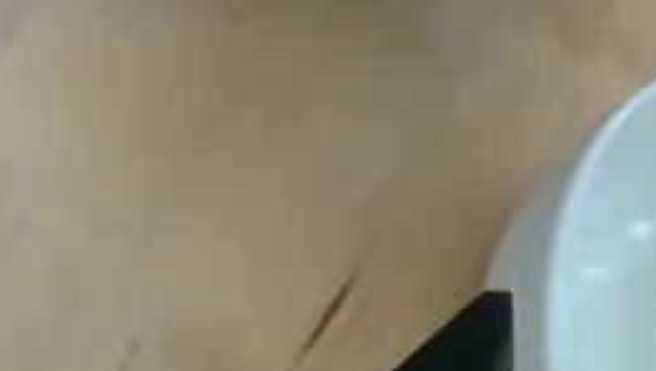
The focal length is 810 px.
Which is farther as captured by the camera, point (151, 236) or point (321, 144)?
point (321, 144)

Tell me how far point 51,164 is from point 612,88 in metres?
0.190

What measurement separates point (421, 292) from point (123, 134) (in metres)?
0.090

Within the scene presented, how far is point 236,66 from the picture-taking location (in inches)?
8.98

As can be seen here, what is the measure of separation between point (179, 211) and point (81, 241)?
0.076ft

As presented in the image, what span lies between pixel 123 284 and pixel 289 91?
68 millimetres

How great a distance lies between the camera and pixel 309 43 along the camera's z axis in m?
0.239

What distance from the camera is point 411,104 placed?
24.9 cm

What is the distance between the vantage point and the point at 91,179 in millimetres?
206

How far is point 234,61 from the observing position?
8.98 inches

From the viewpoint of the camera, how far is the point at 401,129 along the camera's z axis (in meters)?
0.245

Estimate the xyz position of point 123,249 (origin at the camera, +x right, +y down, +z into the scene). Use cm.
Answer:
(-4.6, 1.5, 20.5)

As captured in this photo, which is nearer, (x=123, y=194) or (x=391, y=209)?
(x=123, y=194)

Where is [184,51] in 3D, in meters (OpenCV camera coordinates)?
(-0.036, -0.035, 0.223)

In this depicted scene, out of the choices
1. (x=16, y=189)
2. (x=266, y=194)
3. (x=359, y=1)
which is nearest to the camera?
(x=16, y=189)

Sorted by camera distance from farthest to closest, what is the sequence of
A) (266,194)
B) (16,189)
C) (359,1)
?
(359,1) > (266,194) > (16,189)

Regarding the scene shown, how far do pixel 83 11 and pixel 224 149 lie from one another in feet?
0.154

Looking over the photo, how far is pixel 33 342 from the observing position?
0.192 meters

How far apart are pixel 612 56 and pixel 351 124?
11.7cm

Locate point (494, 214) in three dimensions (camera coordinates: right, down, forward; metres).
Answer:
(0.052, 0.009, 0.251)

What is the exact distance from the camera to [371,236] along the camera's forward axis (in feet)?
0.761

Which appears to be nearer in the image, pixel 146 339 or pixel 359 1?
pixel 146 339

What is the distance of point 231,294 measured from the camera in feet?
0.696
